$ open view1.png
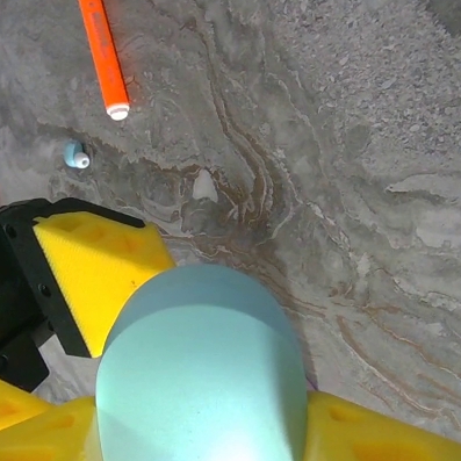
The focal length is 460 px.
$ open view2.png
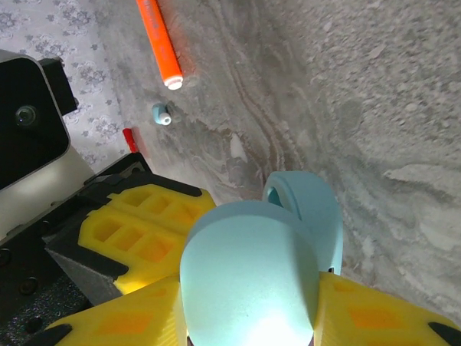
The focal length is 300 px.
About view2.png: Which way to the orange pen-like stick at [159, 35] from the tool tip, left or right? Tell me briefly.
Horizontally, the orange pen-like stick at [159, 35] is offset from the gripper to the left.
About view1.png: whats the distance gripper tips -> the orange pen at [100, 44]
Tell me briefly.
The orange pen at [100, 44] is located 283 mm from the end effector's fingertips.
